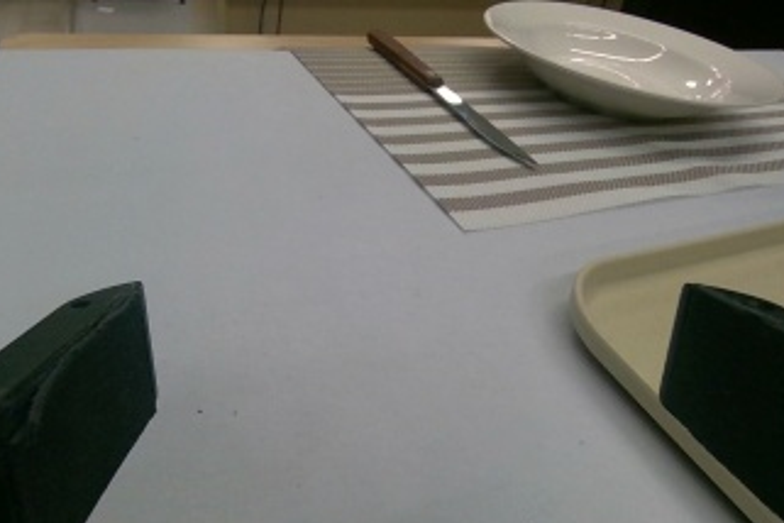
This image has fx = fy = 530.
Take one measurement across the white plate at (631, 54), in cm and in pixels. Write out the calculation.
True span ≈ 18.7 cm
Edges: (490, 28), (769, 102)
Span in the image = √((769 - 490)² + (102 - 28)²) = 289 px
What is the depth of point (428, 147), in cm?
29.6
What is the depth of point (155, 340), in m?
0.17
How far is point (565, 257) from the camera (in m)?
0.23
